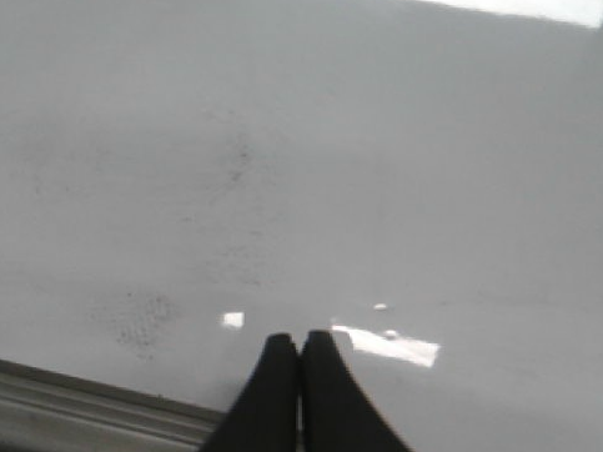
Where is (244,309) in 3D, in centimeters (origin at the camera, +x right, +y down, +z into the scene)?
(-1.4, 2.0, 14.8)

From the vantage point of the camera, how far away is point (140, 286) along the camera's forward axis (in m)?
0.149

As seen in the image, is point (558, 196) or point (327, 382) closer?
point (327, 382)

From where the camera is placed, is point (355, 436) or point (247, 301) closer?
point (355, 436)

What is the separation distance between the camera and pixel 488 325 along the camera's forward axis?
14.7 cm

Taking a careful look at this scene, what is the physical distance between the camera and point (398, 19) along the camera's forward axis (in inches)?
5.87

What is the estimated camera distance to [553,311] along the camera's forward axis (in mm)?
147

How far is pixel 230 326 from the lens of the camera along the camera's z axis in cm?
14.8

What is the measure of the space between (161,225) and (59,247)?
25 mm

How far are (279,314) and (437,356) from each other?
1.54 inches

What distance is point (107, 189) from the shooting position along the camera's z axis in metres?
0.150

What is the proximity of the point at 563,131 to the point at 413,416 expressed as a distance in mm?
77

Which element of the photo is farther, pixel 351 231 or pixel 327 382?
pixel 351 231

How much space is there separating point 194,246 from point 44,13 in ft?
0.224

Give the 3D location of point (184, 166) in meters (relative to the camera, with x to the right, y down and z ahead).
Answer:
(-0.029, -0.015, 0.150)

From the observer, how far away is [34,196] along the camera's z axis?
0.150 metres

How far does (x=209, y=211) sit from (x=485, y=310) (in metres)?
0.071

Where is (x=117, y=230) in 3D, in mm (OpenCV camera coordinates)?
(-45, 1, 149)

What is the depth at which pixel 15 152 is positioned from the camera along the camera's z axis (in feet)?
0.492

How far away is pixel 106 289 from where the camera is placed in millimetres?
149

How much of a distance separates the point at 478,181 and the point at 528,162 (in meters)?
0.013
